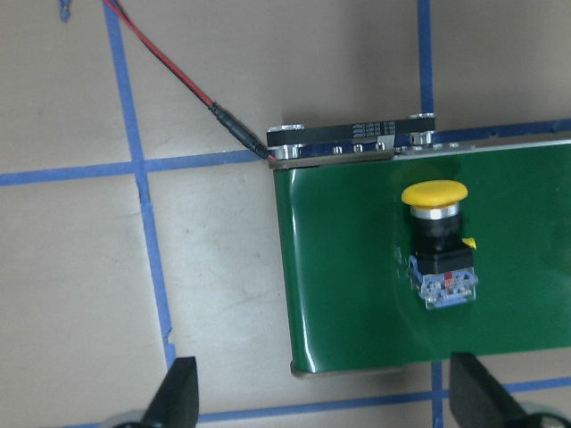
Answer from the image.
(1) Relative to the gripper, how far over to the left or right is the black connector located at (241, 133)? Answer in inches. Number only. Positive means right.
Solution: -2.0
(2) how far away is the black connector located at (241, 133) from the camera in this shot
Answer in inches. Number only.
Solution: 13.0
